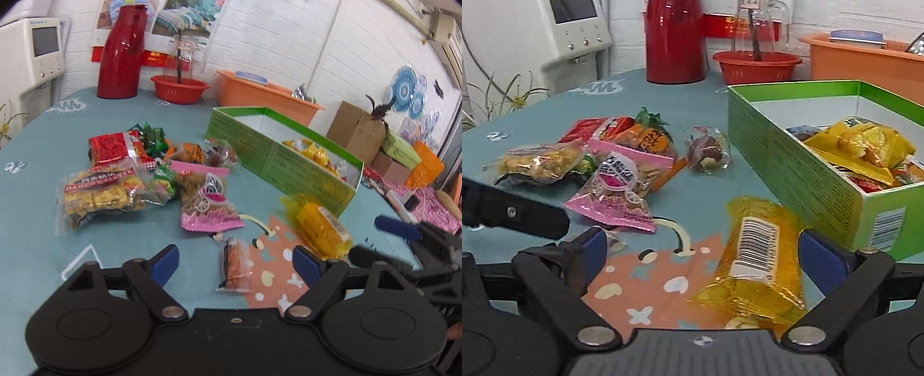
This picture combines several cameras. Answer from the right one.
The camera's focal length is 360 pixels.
Of the green cardboard box @ <804, 168> and the yellow crinkly plastic snack packet @ <759, 259>, the camera is farther from the green cardboard box.
The depth of pixel <484, 31> is 0.801 meters.
Pixel <840, 201> has a depth from the camera of 0.222 meters.
Of pixel <753, 175> and pixel <856, 1>, the one farther from the camera is pixel <856, 1>.
Between pixel <655, 123> and pixel <664, 8>, the nearer to the camera turns out to be pixel <655, 123>.
Measured in 3D, the distance from the green cardboard box @ <804, 168> to the yellow crinkly plastic snack packet @ <759, 259> is 0.101 meters.
